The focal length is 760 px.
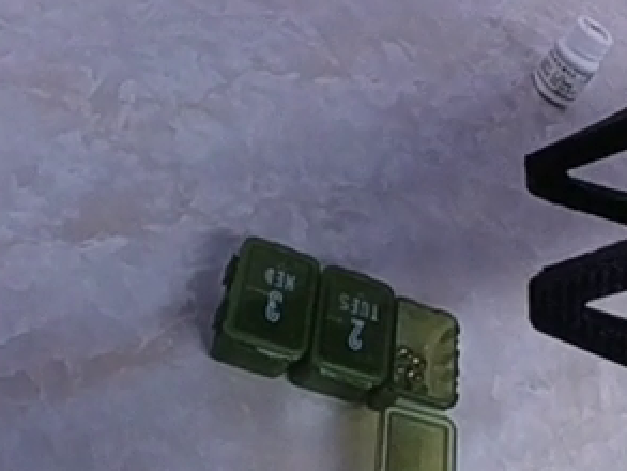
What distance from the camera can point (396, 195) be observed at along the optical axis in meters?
0.34

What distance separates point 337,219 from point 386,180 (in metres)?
0.04

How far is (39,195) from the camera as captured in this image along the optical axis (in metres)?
0.26

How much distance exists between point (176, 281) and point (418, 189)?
0.13m

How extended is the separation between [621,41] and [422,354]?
1.271ft

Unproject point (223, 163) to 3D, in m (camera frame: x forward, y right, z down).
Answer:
(0.304, -0.036, -0.029)

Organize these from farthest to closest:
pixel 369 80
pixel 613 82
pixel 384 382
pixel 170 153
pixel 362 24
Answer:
pixel 613 82 → pixel 362 24 → pixel 369 80 → pixel 170 153 → pixel 384 382

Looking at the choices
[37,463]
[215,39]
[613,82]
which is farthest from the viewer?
[613,82]

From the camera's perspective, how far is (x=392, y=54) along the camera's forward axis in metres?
0.40

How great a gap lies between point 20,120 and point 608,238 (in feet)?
0.97

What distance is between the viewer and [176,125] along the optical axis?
306mm

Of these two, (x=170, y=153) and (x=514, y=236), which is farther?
(x=514, y=236)

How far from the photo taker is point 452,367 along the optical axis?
268mm

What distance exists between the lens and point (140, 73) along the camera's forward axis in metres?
0.31

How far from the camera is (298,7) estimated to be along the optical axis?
1.261ft

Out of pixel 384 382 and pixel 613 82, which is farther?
pixel 613 82

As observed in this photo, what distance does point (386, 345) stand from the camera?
0.26m

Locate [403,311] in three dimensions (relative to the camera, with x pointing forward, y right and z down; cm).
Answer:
(27.2, 3.3, 2.7)

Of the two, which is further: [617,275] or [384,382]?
[384,382]

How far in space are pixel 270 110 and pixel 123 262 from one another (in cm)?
10.8

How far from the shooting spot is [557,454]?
0.29m

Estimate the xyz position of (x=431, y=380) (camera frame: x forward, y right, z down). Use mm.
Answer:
(260, 41, 51)

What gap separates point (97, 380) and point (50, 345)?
19 mm
